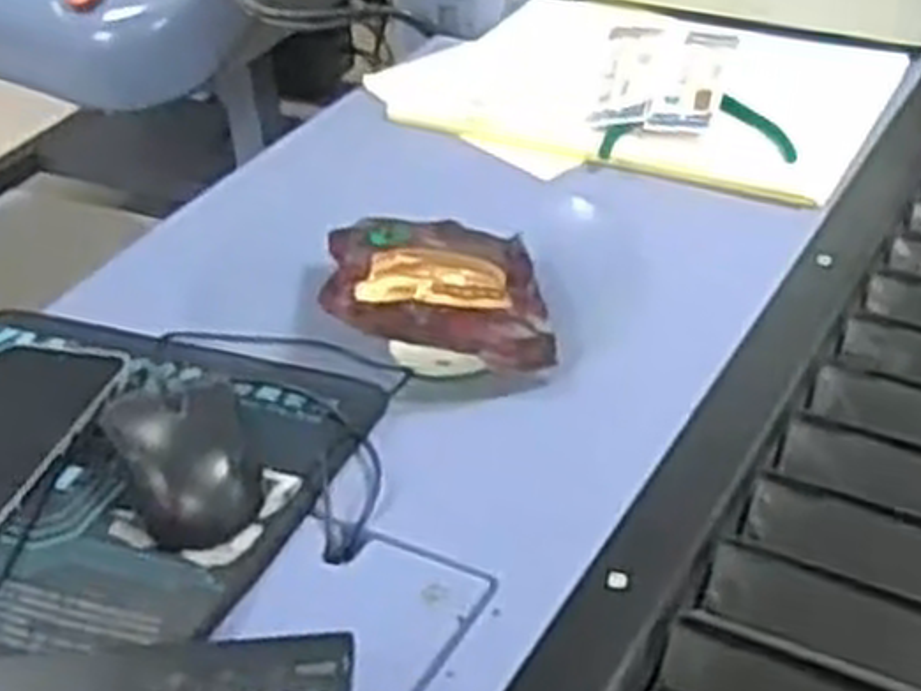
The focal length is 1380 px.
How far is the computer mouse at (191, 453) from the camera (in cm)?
62.9
